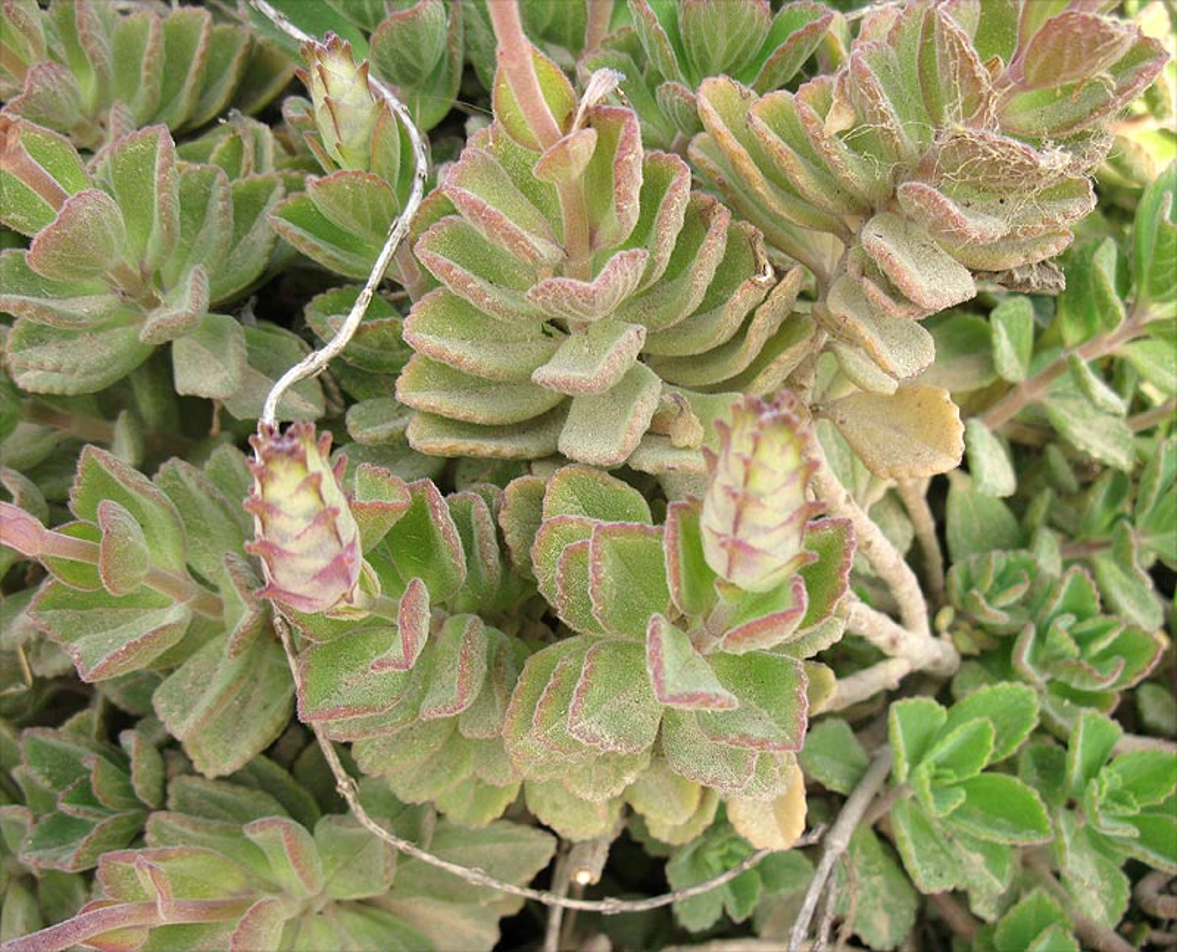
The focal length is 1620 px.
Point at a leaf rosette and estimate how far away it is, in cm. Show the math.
Location: (680, 648)
Endpoints: (596, 833), (764, 405)
Size in the image = √((764 − 596)² + (833 − 405)²) = 460 px
Actual size ≈ 8.7 cm
Depth = focal length × actual size ÷ size in the image = 1620 × 8.7 ÷ 460 = 30.6 cm
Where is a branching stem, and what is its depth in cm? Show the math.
Location: (1061, 367)
Endpoints: (982, 421), (1148, 312)
Size in the image = √((1148 − 982)² + (421 − 312)²) = 199 px
Actual size ≈ 4.9 cm
Depth = focal length × actual size ÷ size in the image = 1620 × 4.9 ÷ 199 = 39.9 cm
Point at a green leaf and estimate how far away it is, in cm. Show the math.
Location: (109, 627)
Endpoints: (33, 615), (183, 634)
Size in the image = √((183 − 33)² + (634 − 615)²) = 151 px
Actual size ≈ 3.1 cm
Depth = focal length × actual size ÷ size in the image = 1620 × 3.1 ÷ 151 = 33.3 cm
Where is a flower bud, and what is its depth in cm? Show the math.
Location: (758, 496)
Endpoints: (751, 590), (765, 402)
Size in the image = √((765 − 751)² + (590 − 402)²) = 189 px
Actual size ≈ 3.0 cm
Depth = focal length × actual size ÷ size in the image = 1620 × 3.0 ÷ 189 = 25.7 cm
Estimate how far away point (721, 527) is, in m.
0.26
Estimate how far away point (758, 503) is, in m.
0.26
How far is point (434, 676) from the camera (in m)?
0.32
